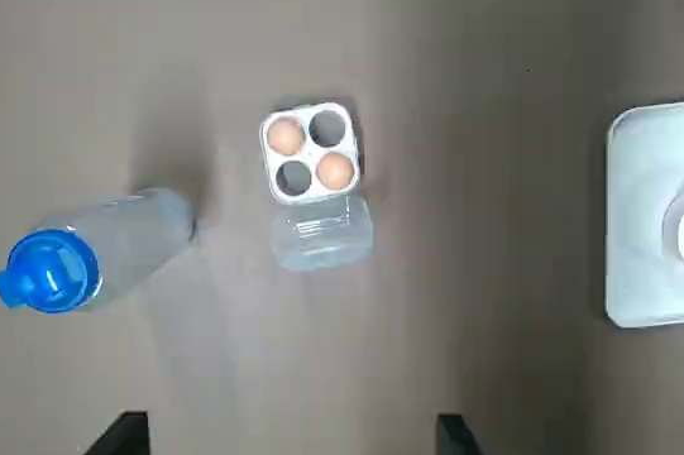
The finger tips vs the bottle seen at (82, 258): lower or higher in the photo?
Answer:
Lower
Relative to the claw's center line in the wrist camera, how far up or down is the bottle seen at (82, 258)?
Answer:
2.7 centimeters up
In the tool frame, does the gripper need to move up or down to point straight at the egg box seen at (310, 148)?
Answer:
Up
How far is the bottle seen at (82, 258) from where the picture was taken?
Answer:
Approximately 36.2 centimeters
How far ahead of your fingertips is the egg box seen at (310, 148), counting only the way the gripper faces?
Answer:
Approximately 41.4 centimeters
